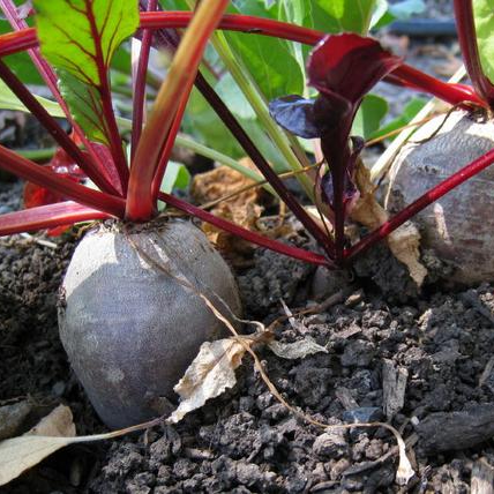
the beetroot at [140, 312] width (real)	2.6 in
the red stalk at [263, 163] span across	0.2 in
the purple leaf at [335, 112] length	3.3 in
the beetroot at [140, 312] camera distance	16.5 in
